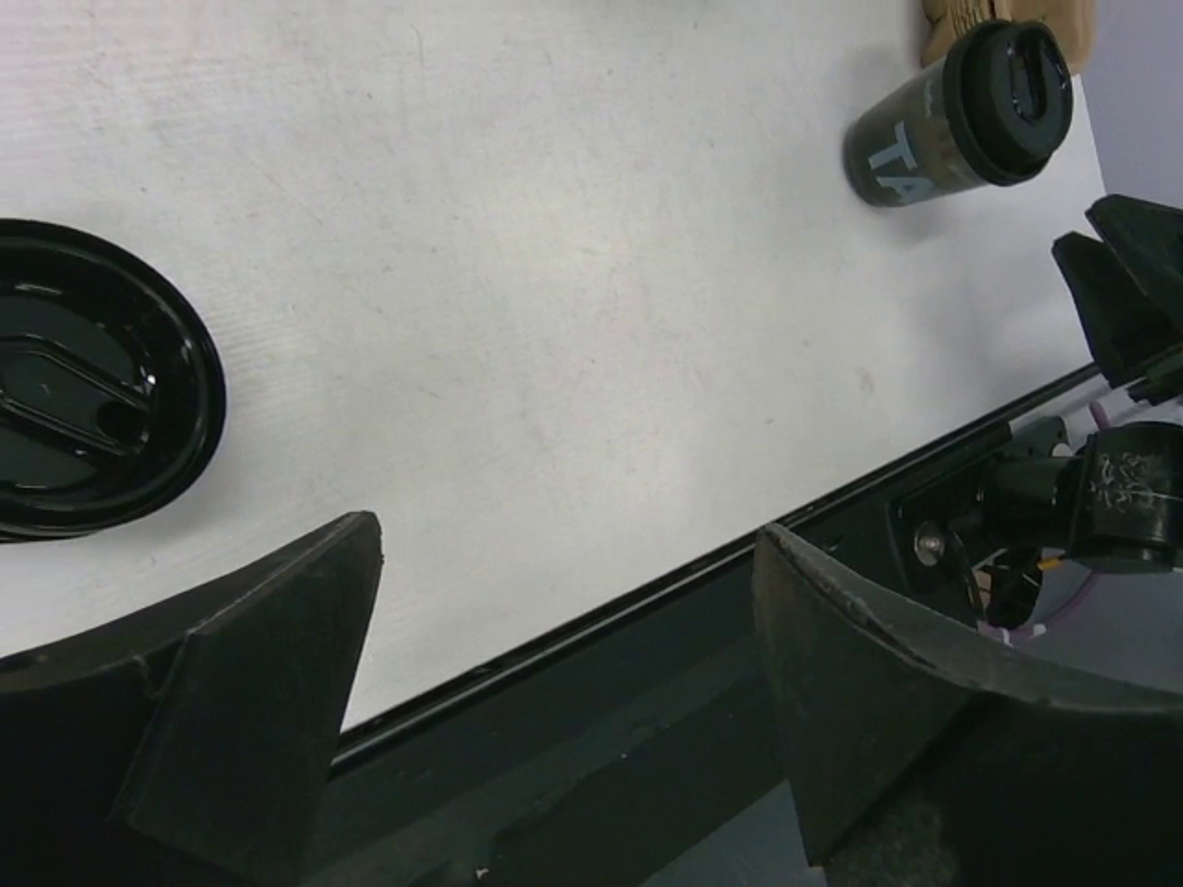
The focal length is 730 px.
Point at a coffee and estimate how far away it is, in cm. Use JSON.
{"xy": [962, 111], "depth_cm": 37.8}
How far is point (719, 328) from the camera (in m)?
0.42
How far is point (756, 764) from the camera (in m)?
0.42
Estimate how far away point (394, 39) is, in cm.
33.8
